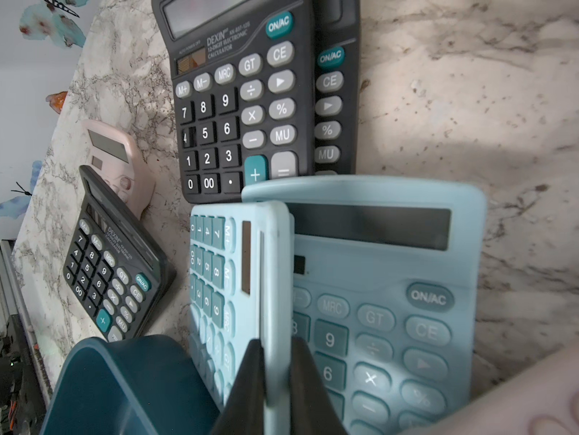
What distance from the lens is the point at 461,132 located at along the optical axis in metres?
0.140

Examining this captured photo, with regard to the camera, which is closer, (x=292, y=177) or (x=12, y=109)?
(x=292, y=177)

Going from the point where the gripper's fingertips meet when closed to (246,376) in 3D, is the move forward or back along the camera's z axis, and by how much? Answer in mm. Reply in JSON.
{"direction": "back", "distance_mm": 22}

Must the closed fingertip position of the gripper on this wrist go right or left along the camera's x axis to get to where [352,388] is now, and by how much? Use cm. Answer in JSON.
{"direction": "right", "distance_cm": 3.9}

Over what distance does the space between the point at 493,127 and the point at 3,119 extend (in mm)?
717

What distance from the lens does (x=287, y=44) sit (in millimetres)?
135

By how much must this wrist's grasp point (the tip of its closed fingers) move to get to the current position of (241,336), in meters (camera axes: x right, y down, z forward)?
(-0.014, -0.002, 0.010)

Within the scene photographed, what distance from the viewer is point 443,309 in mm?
110

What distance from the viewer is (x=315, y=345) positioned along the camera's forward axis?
0.138 m

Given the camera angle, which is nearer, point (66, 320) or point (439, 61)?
point (439, 61)

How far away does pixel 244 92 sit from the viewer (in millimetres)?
150

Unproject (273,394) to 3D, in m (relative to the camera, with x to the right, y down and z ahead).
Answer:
(-0.006, 0.054, 0.080)

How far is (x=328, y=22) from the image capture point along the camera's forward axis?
153 mm

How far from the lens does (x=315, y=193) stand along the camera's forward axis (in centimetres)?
12.7

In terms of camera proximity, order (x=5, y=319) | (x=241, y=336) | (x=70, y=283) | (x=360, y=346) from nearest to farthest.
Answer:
(x=241, y=336), (x=360, y=346), (x=70, y=283), (x=5, y=319)

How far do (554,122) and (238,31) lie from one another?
171mm

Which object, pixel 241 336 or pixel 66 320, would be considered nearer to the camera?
pixel 241 336

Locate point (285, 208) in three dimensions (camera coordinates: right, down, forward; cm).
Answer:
(-0.2, -0.3, 8.9)

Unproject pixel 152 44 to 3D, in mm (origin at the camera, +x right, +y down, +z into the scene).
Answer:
(-181, -211, 302)

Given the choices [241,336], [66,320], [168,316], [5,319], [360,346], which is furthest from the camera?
[5,319]

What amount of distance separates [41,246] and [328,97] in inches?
20.53

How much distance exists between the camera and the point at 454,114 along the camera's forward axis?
5.60 inches

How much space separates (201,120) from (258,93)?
5.5 cm

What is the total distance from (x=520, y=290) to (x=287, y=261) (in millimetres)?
114

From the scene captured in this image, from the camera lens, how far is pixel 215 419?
14.8 cm

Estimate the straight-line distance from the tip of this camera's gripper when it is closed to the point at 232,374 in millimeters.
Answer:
37

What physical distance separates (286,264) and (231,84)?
0.413 feet
